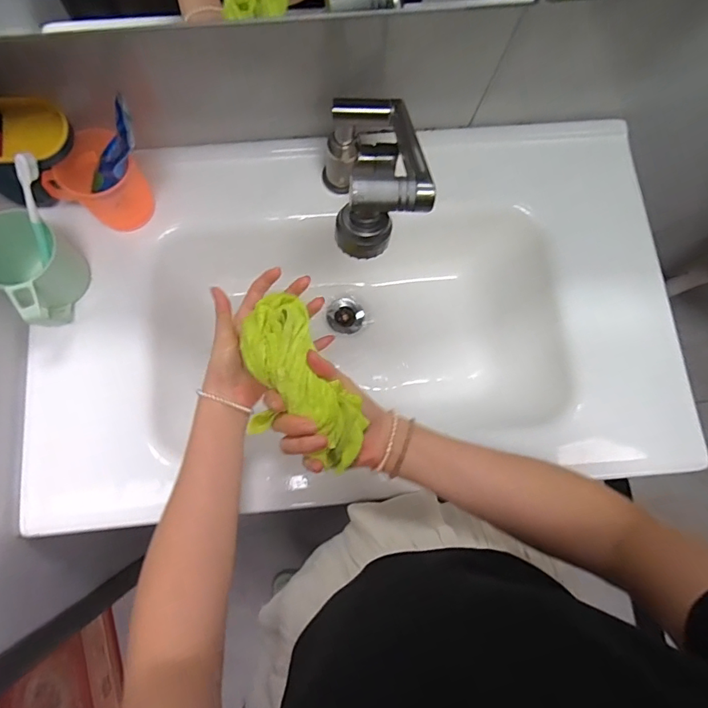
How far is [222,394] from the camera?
427mm

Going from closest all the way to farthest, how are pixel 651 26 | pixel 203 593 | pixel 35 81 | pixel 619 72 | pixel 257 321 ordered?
pixel 203 593 < pixel 257 321 < pixel 35 81 < pixel 651 26 < pixel 619 72

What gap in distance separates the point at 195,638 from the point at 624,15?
84.3 centimetres

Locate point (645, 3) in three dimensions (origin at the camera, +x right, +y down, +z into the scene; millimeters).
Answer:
(360, -435, 570)

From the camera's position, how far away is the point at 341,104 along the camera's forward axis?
450 millimetres

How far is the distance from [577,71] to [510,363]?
1.597 feet

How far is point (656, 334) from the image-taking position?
2.026ft

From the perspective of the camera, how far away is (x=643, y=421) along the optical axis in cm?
65.5

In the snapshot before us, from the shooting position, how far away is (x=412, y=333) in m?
0.69

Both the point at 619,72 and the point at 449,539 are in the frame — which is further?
the point at 619,72

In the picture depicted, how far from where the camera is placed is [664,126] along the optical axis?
1171 mm

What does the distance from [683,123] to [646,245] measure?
787mm

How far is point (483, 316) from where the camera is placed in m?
0.65

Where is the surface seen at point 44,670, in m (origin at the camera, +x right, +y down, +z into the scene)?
(-0.780, 0.796, 1.119)

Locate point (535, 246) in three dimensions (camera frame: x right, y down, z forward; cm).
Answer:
(23.6, -14.0, 60.2)

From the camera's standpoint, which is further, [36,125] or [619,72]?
[619,72]

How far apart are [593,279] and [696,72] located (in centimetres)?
77.4

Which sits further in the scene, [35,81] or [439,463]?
[35,81]

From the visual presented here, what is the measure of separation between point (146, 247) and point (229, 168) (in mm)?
155

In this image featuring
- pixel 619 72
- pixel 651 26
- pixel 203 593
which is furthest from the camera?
pixel 619 72

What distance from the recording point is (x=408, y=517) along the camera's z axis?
1.597ft

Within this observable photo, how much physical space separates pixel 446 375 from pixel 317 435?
0.35 m

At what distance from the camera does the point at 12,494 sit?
488mm
